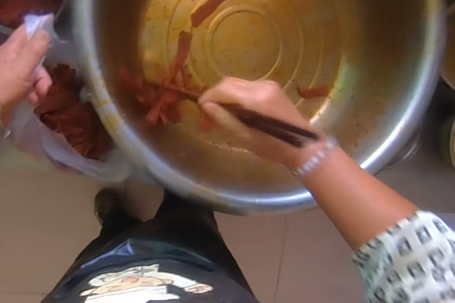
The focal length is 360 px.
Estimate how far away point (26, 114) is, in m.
0.480
